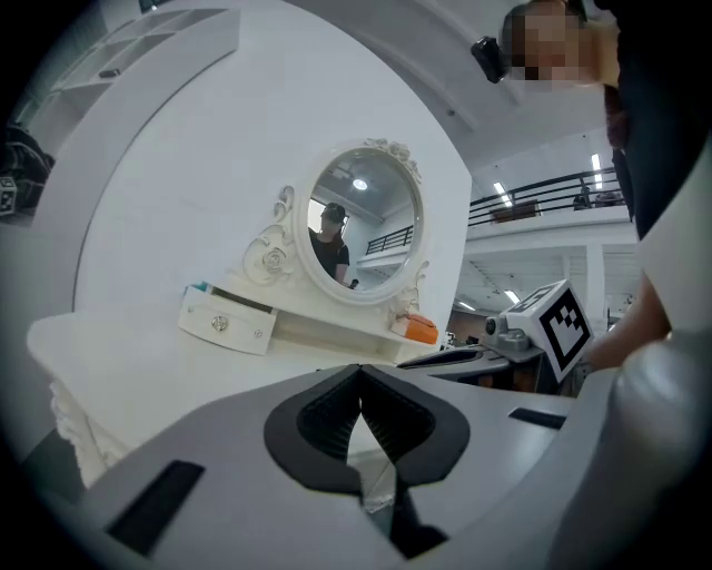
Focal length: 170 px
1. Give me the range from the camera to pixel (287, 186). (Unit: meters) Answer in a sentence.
Pixel (287, 186) sits about 0.450 m away.
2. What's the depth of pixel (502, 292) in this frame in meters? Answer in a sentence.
That's 3.860 m.
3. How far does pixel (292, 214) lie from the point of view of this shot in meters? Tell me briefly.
0.460 m or so.
